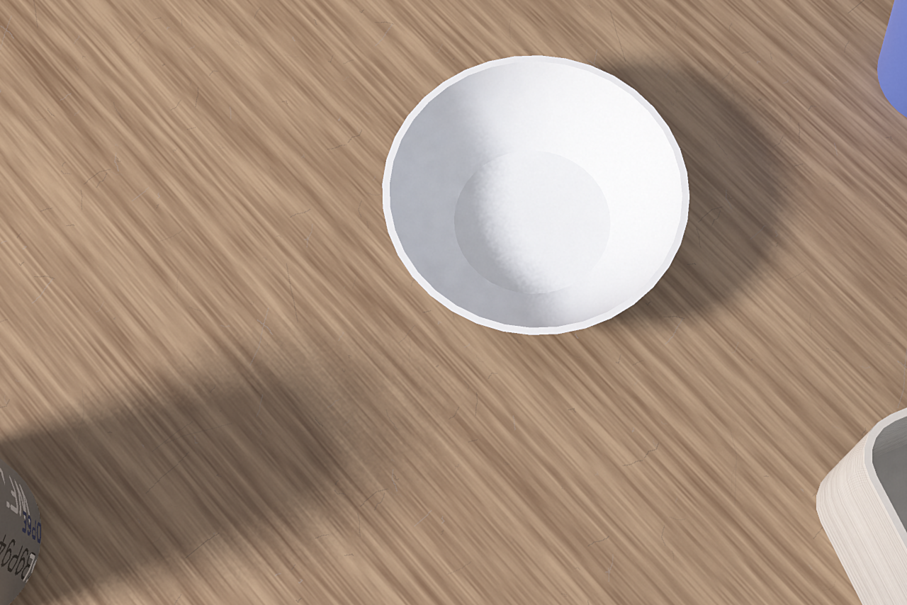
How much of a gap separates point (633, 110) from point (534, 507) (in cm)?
17.3

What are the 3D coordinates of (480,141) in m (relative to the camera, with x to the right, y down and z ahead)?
(0.012, -0.071, 0.635)

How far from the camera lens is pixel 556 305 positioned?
0.61m

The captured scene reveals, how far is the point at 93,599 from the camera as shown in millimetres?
576

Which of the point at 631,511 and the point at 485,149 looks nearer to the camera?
the point at 631,511

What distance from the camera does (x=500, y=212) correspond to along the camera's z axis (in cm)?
62.9

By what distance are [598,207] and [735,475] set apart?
12.9 centimetres

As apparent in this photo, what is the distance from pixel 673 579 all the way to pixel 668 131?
185mm

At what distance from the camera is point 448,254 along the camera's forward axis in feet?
2.02

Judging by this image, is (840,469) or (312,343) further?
(312,343)

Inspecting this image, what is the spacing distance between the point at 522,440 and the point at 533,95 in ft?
0.49

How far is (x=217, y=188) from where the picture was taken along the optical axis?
639mm

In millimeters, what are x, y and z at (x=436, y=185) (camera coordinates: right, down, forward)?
(-7, -51, 625)

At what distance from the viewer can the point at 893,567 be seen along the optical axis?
1.721 feet

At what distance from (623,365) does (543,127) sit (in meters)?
0.11

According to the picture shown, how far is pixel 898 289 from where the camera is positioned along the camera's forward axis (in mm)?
620

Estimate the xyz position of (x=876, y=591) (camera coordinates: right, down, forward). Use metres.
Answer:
(0.161, 0.110, 0.552)

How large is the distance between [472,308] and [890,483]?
18.4 cm

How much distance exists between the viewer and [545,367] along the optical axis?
1.996 feet

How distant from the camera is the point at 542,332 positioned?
576 millimetres
